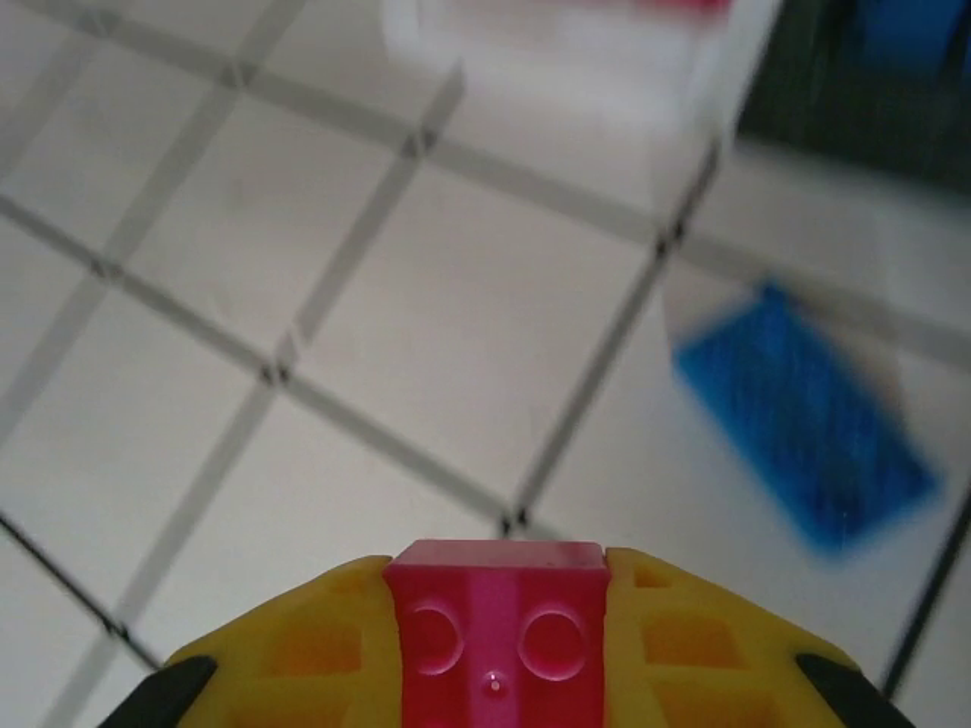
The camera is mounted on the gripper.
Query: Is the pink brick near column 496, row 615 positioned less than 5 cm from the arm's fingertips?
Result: yes
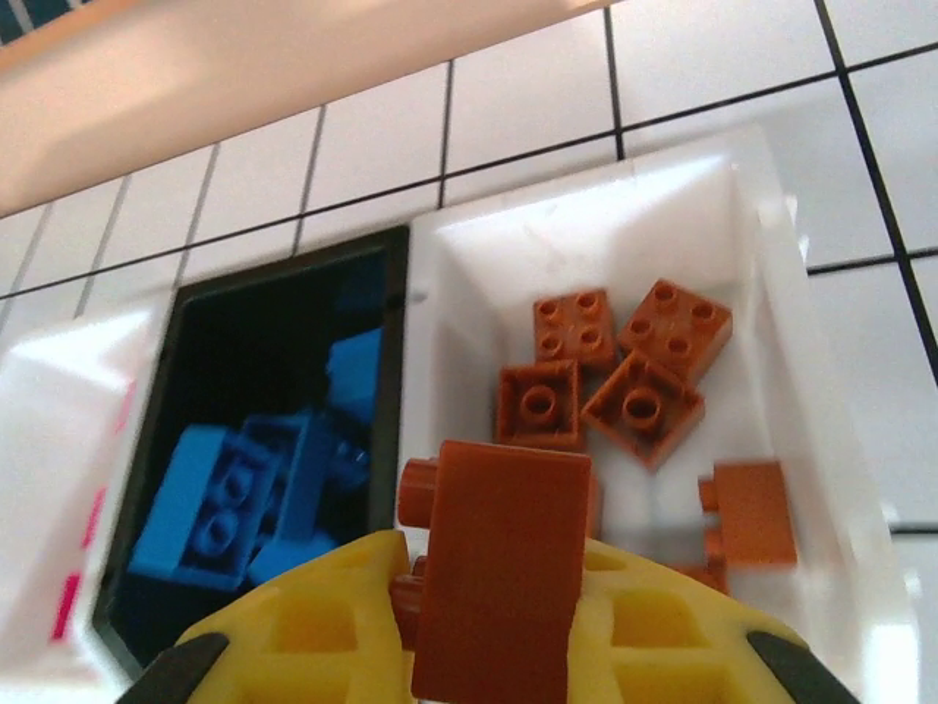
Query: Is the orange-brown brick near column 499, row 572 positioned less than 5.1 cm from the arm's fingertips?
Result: yes
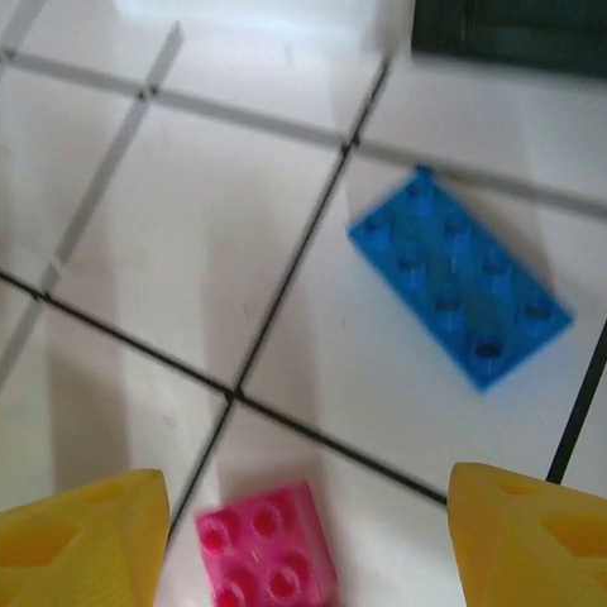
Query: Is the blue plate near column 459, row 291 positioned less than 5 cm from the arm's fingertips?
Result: no
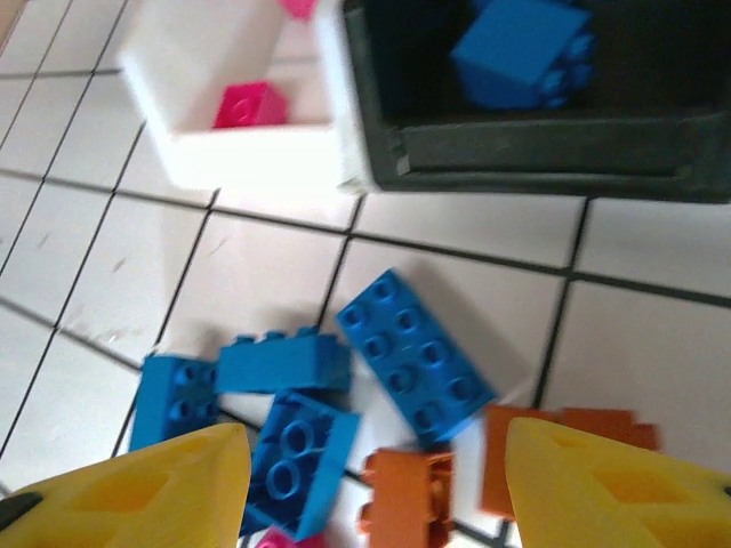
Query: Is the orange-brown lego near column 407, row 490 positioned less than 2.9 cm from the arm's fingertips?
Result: no
